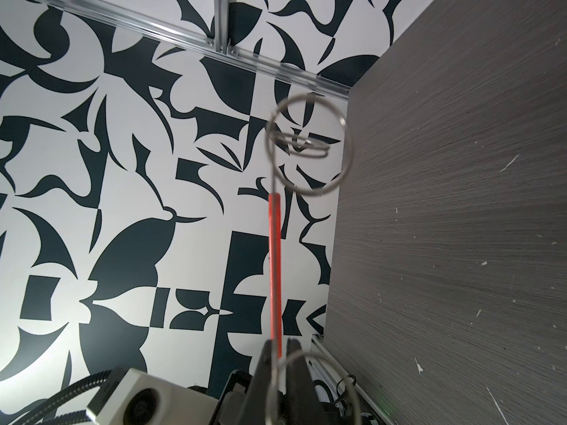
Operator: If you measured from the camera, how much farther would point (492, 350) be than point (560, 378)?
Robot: 5.3cm
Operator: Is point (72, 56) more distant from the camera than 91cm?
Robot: No
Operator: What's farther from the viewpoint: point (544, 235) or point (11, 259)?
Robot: Point (11, 259)
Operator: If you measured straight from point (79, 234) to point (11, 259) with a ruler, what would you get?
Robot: 14.3cm
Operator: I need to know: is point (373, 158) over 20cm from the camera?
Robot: Yes
